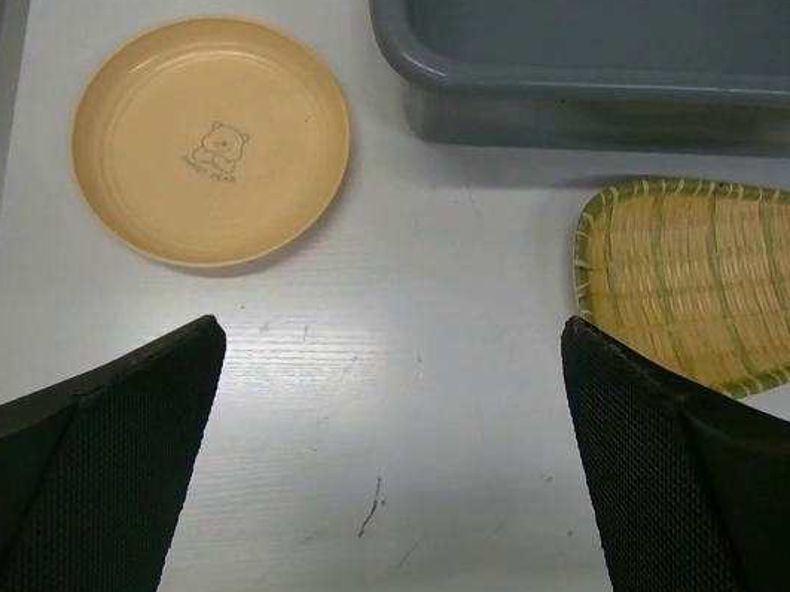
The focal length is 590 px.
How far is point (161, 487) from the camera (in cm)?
11.1
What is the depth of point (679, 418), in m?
0.083
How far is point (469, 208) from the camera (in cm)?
45.0
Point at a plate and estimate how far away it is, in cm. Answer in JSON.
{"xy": [212, 125], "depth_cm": 43.8}
